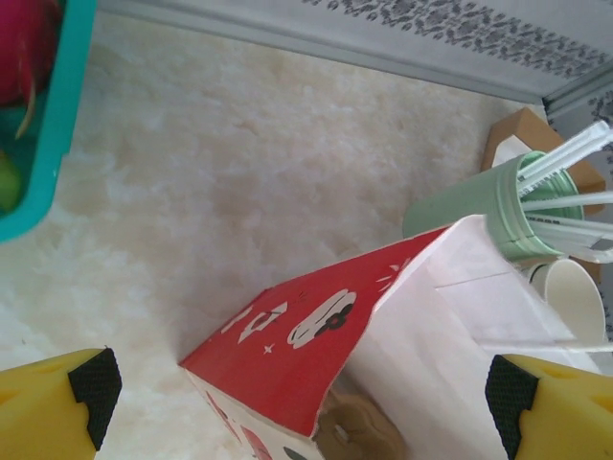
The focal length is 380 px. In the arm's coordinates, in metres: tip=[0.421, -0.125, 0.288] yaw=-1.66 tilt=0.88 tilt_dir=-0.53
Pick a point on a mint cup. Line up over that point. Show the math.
Mint cup: at (488, 194)
Going straight down, the gripper lands at: (159, 358)
Gap right in the image ≈ 0.272 m
Gap up in the image ≈ 0.155 m
Image right, in the arm's axes = (cos(yaw), sin(yaw)) = (cos(-1.66), sin(-1.66)) = (-0.089, -0.996)
Image up, in the arm's axes = (-sin(yaw), cos(yaw)) = (0.996, -0.089)
Move = gap right × image right + gap up × image up = 0.272 × (-0.089, -0.996) + 0.155 × (0.996, -0.089) = (0.130, -0.285) m
New position = tip + move = (0.421, -0.125) + (0.130, -0.285) = (0.551, -0.410) m
Length of the move = √(0.130² + (-0.285)²) = 0.313 m
Already lined up (within 0.02 m)? 0.313 ≥ 0.02, so no
